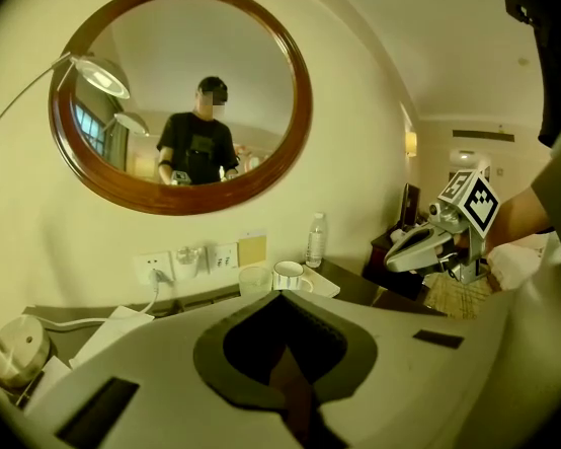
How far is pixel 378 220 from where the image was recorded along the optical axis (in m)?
1.19

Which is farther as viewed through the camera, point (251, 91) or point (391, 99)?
point (391, 99)

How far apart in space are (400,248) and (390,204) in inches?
58.47

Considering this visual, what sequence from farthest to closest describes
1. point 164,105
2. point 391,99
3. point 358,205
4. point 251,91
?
point 391,99
point 358,205
point 251,91
point 164,105

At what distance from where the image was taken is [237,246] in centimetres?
46.0

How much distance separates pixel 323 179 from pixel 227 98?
471 millimetres

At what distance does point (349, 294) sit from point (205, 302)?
453mm

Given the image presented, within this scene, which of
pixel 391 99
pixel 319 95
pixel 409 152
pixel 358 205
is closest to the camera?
pixel 319 95

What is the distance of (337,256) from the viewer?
0.85m

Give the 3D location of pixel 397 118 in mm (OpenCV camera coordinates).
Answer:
(1293, -1139, 1216)

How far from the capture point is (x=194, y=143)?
0.31 meters

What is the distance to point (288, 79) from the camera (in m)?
0.41

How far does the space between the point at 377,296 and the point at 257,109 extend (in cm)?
69.4

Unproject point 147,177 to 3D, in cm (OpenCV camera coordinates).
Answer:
(-29.6, -9.9, 26.7)

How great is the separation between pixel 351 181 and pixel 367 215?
0.35 metres

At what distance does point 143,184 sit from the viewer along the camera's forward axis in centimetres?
26.0

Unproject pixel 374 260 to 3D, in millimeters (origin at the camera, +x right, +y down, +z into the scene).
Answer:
(776, 313, 1159)

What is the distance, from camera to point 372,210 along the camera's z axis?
1.05 m

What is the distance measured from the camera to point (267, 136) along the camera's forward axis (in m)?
0.42

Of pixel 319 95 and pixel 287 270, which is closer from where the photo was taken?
pixel 287 270

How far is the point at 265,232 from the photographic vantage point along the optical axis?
1.679 feet

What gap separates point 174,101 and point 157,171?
17.8 cm
